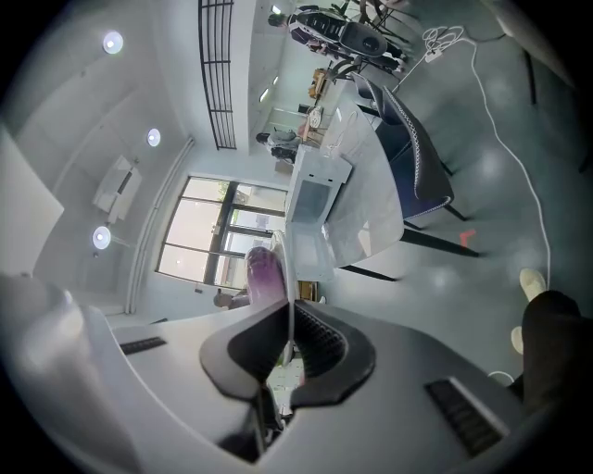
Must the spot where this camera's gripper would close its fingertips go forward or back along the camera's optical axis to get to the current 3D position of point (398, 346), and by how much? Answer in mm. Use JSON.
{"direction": "back", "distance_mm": 61}

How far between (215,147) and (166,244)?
380.7 centimetres

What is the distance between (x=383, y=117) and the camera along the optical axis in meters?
0.469

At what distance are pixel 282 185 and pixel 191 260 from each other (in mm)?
3717

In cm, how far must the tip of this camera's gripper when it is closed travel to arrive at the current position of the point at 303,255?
59.4

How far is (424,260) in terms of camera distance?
2.534ft

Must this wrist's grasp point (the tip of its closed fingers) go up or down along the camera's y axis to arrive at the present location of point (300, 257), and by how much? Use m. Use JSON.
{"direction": "down", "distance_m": 0.058}

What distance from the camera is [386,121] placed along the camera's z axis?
48.4cm

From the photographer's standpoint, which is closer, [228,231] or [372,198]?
[372,198]

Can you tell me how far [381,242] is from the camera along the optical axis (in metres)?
0.416

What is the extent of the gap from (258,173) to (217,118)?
2.259m

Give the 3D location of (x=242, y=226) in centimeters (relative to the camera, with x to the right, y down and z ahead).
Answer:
(-166.8, -27.3, 416.2)

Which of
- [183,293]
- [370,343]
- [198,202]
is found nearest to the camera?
[370,343]

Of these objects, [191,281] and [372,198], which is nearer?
[372,198]

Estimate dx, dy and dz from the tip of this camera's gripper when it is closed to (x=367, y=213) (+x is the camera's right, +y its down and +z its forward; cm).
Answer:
(28.1, -13.7, 39.6)

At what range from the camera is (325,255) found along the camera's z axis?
730mm

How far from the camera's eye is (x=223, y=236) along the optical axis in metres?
3.935

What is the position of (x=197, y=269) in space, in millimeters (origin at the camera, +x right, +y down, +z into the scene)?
(-2842, 1004, 3501)

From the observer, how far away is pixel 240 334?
2.36 inches

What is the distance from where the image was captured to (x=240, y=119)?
3.267 metres

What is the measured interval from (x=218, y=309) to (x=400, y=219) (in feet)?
13.944

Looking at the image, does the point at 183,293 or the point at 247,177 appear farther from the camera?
the point at 247,177

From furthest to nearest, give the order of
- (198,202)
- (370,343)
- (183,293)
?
(198,202), (183,293), (370,343)

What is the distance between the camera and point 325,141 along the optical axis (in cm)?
103.7

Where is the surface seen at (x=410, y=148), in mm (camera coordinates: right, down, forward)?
(642, -490, 586)

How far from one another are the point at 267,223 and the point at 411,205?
13.400 feet

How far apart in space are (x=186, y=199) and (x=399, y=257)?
18.412 ft
